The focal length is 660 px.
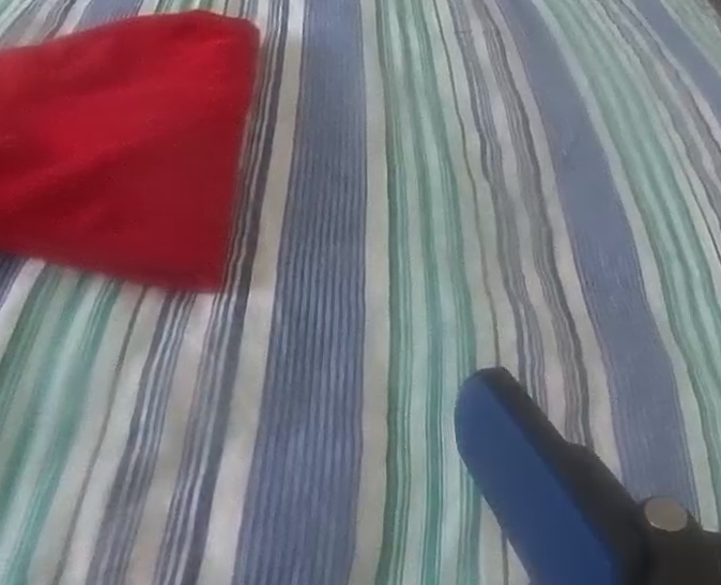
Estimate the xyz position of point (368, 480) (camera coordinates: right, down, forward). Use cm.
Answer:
(0.7, 8.9, 30.6)

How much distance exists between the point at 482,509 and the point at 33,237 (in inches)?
10.94

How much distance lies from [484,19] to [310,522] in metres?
0.48

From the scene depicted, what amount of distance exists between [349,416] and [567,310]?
0.16 meters

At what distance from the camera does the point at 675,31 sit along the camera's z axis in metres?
0.65

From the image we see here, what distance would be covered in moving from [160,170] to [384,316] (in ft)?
0.50

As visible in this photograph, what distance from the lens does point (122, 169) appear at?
1.140 ft

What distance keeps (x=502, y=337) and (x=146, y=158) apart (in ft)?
0.75

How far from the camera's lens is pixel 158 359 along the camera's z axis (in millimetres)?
320

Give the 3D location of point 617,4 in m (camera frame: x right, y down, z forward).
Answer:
(0.317, -0.306, 0.669)

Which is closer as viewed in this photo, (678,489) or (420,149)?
(678,489)

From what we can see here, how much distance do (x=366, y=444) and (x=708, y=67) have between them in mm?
553

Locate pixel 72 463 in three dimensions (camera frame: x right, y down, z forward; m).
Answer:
(-0.128, 0.084, 0.277)

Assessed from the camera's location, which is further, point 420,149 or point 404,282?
point 420,149

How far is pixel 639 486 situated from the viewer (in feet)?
1.07

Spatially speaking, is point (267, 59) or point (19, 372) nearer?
point (19, 372)

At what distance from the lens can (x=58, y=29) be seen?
47.7cm

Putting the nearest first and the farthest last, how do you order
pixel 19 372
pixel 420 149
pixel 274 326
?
pixel 19 372 → pixel 274 326 → pixel 420 149

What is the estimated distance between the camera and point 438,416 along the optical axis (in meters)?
0.34

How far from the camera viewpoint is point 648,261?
43.3cm

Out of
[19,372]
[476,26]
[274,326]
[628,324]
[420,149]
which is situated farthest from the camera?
[476,26]

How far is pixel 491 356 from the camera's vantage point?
36.1 centimetres

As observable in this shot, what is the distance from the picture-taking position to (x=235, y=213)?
1.283ft
